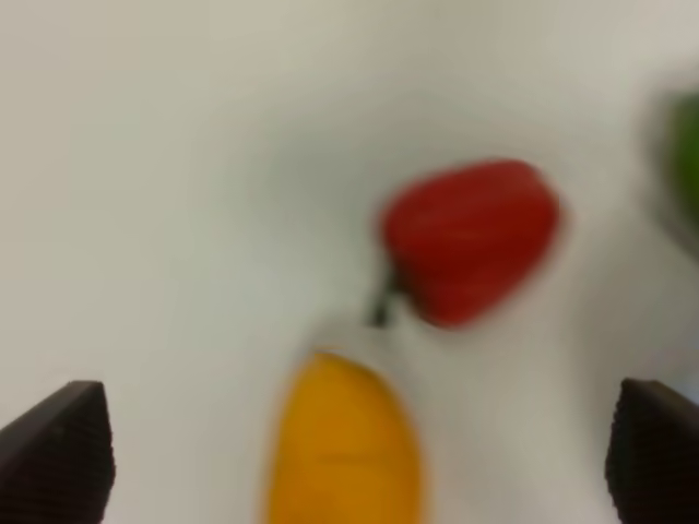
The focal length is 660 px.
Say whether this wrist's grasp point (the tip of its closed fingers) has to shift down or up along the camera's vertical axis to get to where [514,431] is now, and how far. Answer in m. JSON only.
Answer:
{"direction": "down", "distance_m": 0.042}

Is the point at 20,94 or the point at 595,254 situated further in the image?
the point at 20,94

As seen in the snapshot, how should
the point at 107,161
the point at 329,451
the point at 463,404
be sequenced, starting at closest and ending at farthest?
the point at 329,451 → the point at 463,404 → the point at 107,161

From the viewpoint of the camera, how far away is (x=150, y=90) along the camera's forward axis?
14.35 inches

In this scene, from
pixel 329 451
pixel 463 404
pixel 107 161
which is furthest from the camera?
pixel 107 161

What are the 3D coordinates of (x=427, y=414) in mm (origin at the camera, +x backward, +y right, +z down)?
(-295, 33, 67)

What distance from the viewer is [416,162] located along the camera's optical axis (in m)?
0.33

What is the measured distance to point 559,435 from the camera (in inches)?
11.19

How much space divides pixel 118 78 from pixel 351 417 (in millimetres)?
240

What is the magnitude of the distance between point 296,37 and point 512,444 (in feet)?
0.77

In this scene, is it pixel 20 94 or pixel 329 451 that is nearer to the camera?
pixel 329 451

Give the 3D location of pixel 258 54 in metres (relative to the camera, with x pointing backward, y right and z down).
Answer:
(-0.362, -0.051, -0.113)

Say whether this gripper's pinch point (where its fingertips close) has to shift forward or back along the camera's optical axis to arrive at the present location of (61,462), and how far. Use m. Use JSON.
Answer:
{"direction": "back", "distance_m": 0.024}

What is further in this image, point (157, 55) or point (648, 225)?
point (157, 55)

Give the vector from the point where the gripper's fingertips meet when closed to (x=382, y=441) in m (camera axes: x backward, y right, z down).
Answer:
(-0.120, 0.009, 0.035)

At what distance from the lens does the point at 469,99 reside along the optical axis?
336 millimetres

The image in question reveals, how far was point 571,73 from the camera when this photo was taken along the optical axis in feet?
1.09

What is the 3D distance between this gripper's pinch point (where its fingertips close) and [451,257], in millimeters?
139

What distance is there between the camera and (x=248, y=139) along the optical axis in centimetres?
34.8

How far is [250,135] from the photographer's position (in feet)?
1.14

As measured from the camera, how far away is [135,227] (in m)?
0.34

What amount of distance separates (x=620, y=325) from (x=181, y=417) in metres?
0.20

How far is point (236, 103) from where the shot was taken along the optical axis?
355mm

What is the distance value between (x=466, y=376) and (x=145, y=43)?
25.1 cm

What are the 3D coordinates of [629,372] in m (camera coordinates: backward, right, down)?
(-0.287, 0.119, 0.047)

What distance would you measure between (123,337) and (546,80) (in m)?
0.24

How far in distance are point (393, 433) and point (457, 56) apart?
20.1cm
